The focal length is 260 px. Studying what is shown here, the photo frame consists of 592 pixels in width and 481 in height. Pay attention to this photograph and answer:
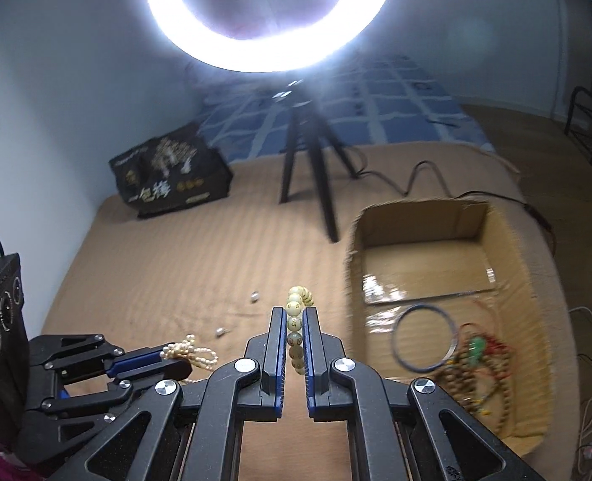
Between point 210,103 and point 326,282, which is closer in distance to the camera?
point 326,282

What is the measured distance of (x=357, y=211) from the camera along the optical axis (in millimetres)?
356

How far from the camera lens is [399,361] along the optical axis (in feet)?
0.687

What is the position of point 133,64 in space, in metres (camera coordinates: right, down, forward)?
(-0.569, -0.629, 0.615)

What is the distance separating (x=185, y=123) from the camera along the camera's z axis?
3.113 ft

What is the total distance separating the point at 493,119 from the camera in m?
1.012

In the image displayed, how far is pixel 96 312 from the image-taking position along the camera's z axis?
1.157 feet

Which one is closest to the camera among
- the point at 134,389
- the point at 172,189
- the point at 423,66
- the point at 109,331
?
the point at 134,389

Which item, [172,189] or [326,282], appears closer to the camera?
[326,282]

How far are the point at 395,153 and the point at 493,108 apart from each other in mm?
1415

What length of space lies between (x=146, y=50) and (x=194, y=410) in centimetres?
111.0

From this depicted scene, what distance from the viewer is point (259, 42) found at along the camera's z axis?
204mm

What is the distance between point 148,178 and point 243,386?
478mm

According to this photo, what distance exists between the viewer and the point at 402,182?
0.369m

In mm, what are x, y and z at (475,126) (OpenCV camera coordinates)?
(422, -273, 454)

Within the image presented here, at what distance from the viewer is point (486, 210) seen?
233mm

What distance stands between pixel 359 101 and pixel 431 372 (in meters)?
0.693
